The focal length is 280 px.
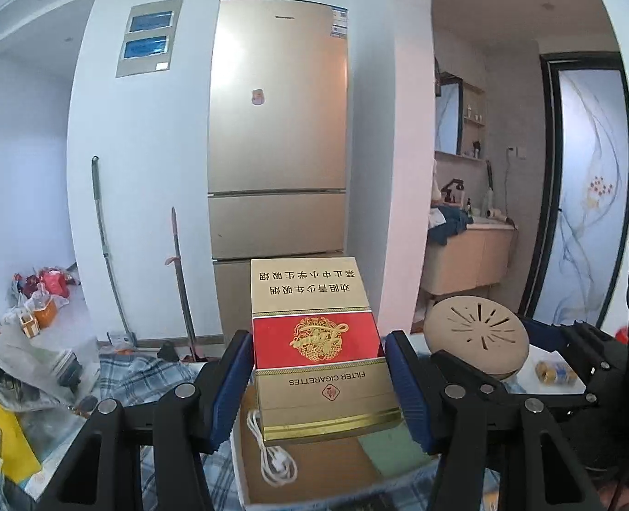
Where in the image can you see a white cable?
[270,453]

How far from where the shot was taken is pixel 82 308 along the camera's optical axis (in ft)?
6.12

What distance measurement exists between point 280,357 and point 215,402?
0.04 metres

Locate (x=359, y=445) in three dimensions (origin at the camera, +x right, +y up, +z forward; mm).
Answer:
(56, -238, 292)

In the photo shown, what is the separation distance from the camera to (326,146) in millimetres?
1021

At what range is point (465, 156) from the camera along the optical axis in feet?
5.73

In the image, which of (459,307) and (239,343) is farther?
(459,307)

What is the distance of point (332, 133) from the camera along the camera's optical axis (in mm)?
1013

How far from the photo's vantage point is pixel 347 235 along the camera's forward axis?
1.74 m

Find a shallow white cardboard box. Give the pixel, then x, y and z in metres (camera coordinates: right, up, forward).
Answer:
(240, 467), at (-0.079, -0.222, 0.228)

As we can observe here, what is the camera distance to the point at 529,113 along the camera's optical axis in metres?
1.42

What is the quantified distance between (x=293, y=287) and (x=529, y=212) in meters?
2.15

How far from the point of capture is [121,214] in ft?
4.23

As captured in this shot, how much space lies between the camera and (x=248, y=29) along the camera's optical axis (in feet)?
2.58

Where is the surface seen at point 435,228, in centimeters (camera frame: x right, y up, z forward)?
(63.0, 14.2, 137.3)

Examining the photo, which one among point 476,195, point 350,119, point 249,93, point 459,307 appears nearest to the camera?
point 459,307

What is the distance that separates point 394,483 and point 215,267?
95.9 cm

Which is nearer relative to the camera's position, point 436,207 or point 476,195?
point 436,207

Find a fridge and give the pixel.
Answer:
(277, 127)

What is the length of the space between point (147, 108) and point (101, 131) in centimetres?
30.5
